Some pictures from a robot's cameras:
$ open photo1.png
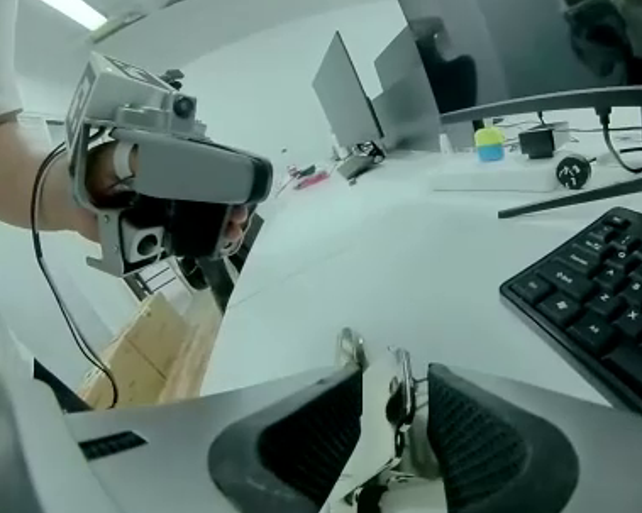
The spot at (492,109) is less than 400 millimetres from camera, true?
Yes.
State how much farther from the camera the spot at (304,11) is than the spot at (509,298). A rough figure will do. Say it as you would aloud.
Two thousand four hundred seventeen millimetres.
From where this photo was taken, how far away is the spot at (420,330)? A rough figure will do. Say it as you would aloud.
One hundred seventy-one millimetres.
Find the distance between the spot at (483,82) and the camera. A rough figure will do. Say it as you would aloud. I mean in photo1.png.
Two hundred sixteen millimetres.
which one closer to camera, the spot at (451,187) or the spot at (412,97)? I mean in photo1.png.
The spot at (451,187).
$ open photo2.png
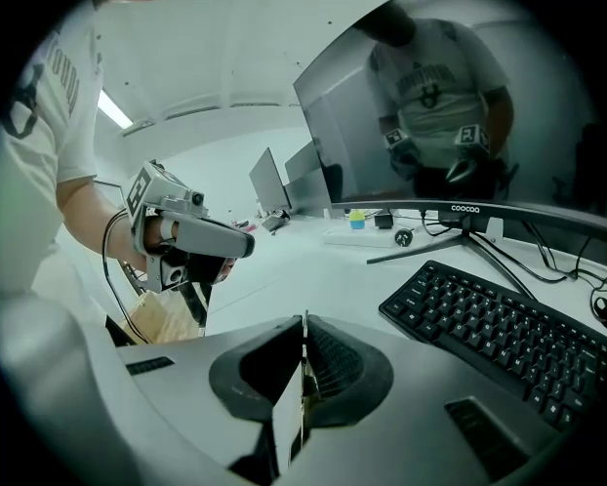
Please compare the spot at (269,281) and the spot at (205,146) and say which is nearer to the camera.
The spot at (269,281).
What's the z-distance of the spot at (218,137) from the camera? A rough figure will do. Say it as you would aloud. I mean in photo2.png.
Two thousand five hundred fifty-four millimetres.
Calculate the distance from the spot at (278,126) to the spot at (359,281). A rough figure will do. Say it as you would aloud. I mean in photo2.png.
Four thousand one hundred seventeen millimetres.
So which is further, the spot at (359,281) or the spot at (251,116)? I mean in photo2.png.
The spot at (251,116).
